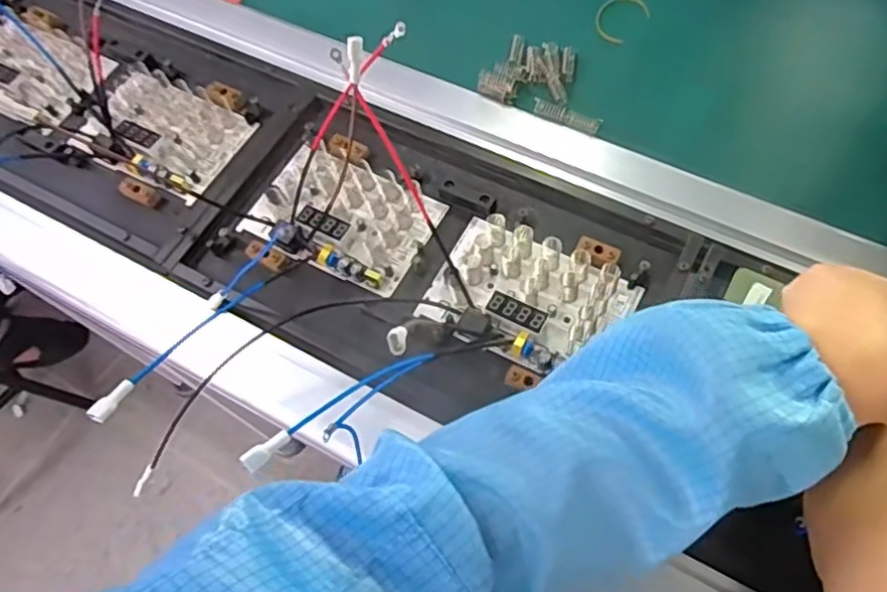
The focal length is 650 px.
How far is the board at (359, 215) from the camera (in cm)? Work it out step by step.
Edge pixels: (270, 182), (420, 250)
Actual size: about 12.3 cm
Size in the image = sqrt((420 - 270)^2 + (250 - 182)^2) = 165 px
Depth = focal length * actual size / size in the image = 650 * 12.3 / 165 = 48.5 cm
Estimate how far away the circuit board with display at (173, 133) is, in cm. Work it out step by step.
Edge pixels: (108, 92), (227, 164)
Actual size: about 11.6 cm
Size in the image = sqrt((227 - 108)^2 + (164 - 92)^2) = 139 px
Depth = focal length * actual size / size in the image = 650 * 11.6 / 139 = 54.2 cm
